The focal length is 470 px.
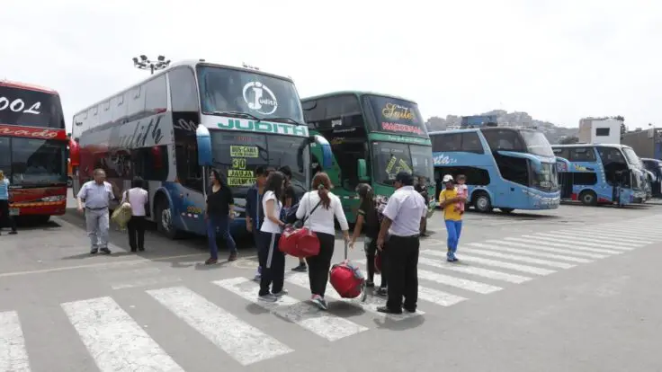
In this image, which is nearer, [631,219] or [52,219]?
[52,219]

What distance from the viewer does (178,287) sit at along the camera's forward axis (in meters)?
6.76

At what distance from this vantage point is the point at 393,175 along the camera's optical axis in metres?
13.4

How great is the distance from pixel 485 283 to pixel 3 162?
485 inches

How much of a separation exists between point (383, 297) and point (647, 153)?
58.8 metres

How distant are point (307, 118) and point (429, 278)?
9.11 metres

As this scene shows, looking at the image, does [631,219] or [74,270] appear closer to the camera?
[74,270]

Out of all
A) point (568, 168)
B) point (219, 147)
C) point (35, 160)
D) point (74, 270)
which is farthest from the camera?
point (568, 168)

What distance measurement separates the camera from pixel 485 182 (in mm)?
20906

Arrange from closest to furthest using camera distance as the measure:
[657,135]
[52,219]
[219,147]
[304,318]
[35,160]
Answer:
[304,318] < [219,147] < [35,160] < [52,219] < [657,135]

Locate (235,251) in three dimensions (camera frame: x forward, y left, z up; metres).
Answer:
(8.95, 1.84, -1.26)

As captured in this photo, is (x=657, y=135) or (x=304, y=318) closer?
(x=304, y=318)

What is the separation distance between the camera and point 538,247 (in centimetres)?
1105

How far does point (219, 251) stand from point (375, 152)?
526cm

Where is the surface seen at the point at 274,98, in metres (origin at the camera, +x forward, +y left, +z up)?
(10.47, 1.27, 1.97)

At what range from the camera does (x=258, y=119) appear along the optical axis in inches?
393

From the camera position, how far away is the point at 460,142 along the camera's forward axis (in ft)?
72.1

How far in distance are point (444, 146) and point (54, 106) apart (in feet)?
53.8

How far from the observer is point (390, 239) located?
555 centimetres

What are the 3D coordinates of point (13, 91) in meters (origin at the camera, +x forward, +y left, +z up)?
(12.50, 8.55, 2.55)

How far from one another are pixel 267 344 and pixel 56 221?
13112mm

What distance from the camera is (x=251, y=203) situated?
7.11m

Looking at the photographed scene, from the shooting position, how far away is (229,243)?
29.2 feet
